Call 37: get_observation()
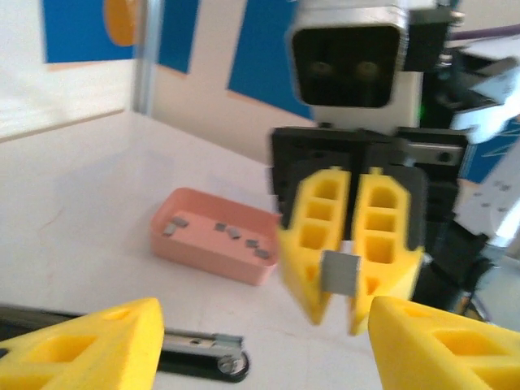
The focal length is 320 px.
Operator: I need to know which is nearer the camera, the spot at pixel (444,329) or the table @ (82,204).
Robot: spot at pixel (444,329)
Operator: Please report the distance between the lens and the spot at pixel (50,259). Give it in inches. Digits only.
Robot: 15.1
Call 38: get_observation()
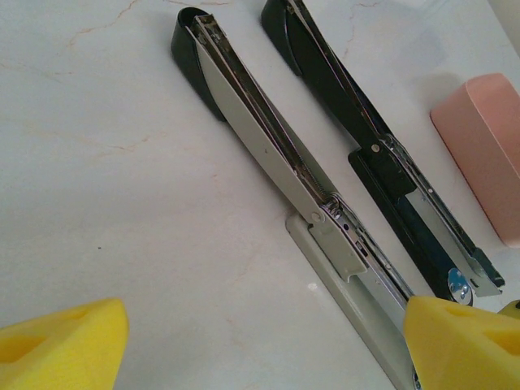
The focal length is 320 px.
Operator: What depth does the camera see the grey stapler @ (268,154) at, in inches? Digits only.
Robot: 7.2
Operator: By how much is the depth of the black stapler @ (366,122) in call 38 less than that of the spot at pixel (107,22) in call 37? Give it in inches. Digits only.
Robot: 18.2
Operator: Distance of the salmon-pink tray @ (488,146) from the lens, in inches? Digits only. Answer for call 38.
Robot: 11.8
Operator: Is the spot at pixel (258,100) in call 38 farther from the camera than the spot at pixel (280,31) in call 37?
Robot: Nope
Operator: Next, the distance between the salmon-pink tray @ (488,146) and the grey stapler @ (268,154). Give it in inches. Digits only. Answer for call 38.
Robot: 9.5
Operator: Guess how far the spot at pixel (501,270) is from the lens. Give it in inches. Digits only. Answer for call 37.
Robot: 26.3
